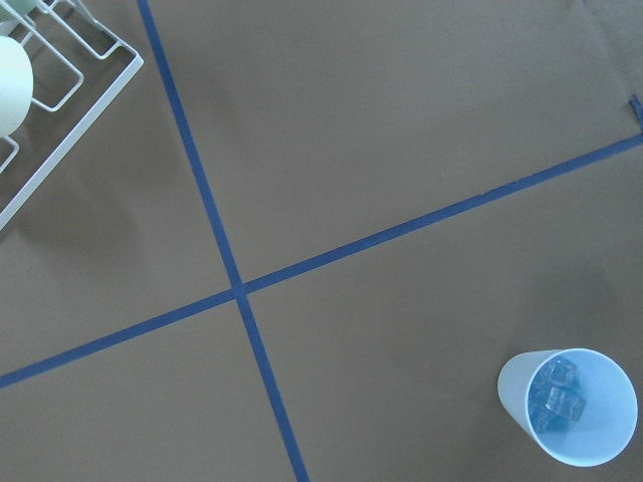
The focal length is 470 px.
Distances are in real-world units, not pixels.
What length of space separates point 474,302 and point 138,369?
11.67 inches

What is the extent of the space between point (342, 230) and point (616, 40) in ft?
1.128

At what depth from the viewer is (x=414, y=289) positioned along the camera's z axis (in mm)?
415

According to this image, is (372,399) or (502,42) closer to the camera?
(372,399)

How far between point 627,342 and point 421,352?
0.607 ft

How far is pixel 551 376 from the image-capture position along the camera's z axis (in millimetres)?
388

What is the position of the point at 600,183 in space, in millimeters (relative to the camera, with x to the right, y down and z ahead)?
(263, -57, 441)

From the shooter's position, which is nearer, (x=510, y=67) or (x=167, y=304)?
(x=167, y=304)

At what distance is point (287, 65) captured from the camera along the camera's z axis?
45.3 centimetres

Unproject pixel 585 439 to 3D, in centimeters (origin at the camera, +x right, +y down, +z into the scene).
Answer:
(20.0, 14.9, 35.4)

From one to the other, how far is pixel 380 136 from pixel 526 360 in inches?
9.26

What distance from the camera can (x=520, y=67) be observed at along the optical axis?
18.15 inches

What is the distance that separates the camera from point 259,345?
40.2cm

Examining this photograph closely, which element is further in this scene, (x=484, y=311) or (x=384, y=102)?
(x=384, y=102)

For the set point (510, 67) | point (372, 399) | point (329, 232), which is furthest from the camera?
point (510, 67)

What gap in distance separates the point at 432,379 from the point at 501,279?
0.109 metres

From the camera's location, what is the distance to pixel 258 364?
399 mm

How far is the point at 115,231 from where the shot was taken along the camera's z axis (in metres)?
0.417

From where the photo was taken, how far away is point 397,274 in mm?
417

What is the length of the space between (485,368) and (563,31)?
344 mm

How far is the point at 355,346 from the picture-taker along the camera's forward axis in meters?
0.404

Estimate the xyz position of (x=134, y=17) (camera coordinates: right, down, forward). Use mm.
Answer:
(-184, -222, 457)

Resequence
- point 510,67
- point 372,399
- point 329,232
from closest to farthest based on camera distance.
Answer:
point 372,399, point 329,232, point 510,67
